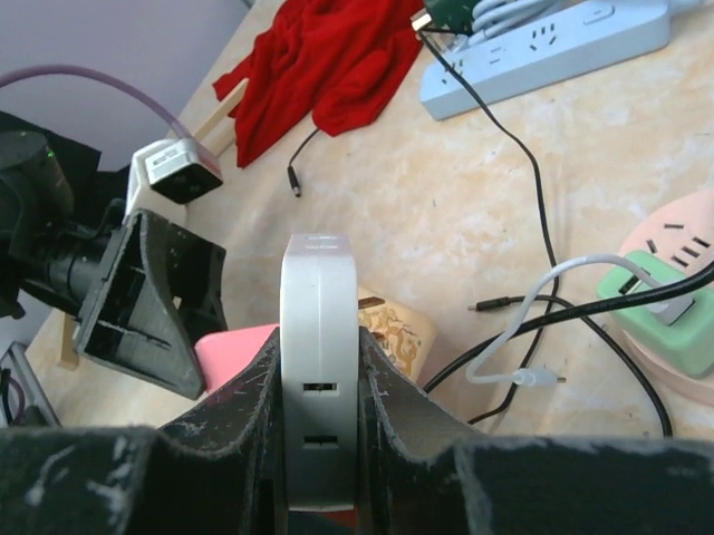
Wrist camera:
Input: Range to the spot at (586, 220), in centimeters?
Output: 29.6 cm
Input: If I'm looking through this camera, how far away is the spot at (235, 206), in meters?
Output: 0.543 m
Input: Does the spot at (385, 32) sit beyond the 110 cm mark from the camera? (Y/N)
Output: N
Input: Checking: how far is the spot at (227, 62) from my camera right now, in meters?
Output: 0.779 m
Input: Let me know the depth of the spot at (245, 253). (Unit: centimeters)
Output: 48.8 cm
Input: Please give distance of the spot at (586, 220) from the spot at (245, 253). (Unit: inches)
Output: 12.5 in
